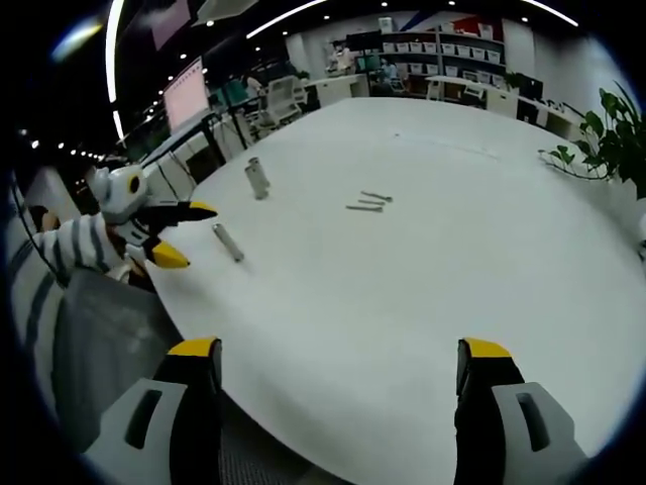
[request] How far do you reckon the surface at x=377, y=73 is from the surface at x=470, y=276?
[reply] approx. 4.24 m
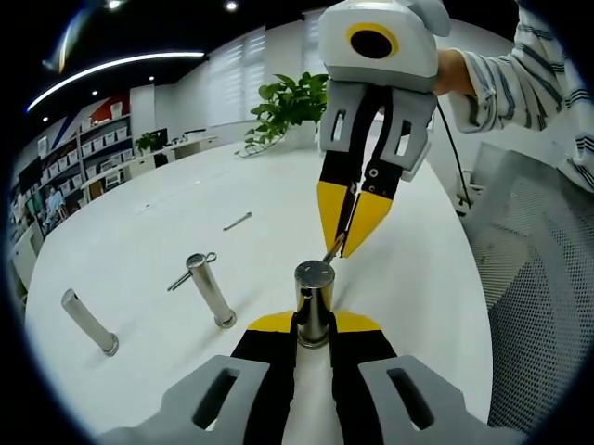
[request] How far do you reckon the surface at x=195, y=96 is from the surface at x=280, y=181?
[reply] approx. 4.60 m
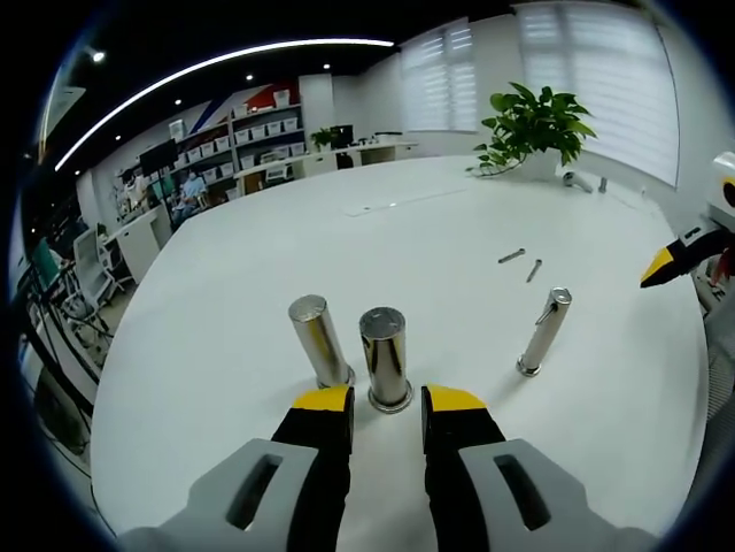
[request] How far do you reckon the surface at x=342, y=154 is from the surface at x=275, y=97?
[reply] approx. 2.27 m
